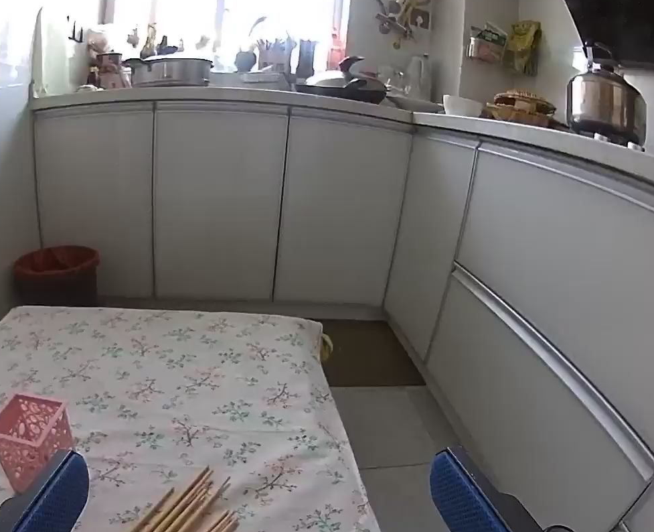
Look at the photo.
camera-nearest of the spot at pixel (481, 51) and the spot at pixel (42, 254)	the spot at pixel (42, 254)
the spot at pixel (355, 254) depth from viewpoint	1.39 meters
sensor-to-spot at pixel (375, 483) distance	0.81 meters
